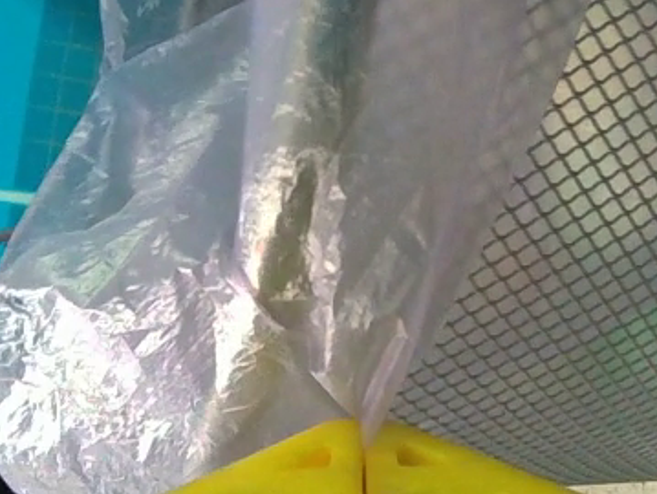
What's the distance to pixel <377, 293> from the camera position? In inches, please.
About 3.6 inches
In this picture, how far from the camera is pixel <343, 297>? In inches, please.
About 3.6 inches
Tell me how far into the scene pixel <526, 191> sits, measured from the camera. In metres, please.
About 0.106 metres
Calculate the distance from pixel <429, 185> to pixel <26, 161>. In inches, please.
About 30.7 inches
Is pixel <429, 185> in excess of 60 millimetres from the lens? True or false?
True
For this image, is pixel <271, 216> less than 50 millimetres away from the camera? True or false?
False
